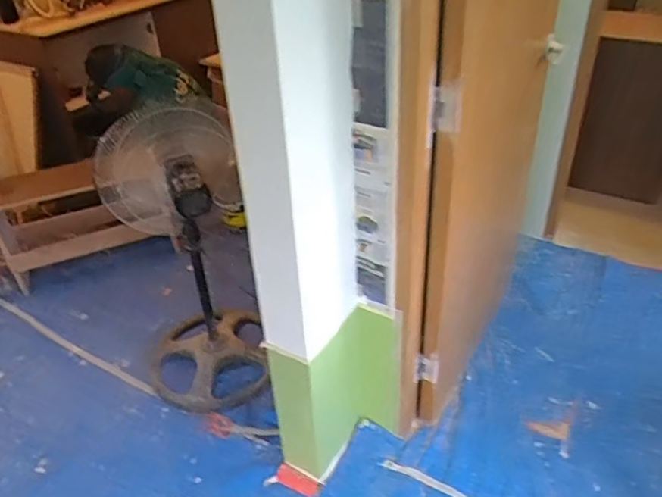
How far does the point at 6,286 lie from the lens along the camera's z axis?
234.2 cm

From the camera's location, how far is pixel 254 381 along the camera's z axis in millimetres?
1873

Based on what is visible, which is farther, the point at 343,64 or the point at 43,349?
the point at 43,349

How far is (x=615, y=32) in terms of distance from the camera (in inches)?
76.68

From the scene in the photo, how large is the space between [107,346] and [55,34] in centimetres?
144.8

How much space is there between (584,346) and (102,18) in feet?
8.089

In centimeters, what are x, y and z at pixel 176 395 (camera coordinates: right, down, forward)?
(-50.8, 48.0, 183.2)

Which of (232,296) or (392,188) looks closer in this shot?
(392,188)

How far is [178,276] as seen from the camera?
223.3 cm

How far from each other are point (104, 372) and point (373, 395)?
0.993 metres

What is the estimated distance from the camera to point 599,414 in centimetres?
171.5

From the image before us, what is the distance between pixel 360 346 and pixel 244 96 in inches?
30.88

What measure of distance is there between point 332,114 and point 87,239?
1516 mm

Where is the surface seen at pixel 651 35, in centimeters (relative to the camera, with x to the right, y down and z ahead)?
(119.5, -79.2, 208.3)

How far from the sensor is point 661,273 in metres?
2.145

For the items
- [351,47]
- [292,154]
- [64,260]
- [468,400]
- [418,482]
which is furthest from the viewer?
[64,260]

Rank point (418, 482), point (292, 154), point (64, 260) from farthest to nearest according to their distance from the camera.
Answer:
1. point (64, 260)
2. point (418, 482)
3. point (292, 154)

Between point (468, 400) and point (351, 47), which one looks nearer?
point (351, 47)

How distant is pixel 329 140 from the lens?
1.177 metres

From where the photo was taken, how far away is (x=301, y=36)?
1085 millimetres

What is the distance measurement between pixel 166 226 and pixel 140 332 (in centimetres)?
73.8

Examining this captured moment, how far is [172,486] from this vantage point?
1.608 m

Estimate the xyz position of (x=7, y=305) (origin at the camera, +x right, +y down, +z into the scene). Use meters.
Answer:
(-1.271, 0.225, 2.198)
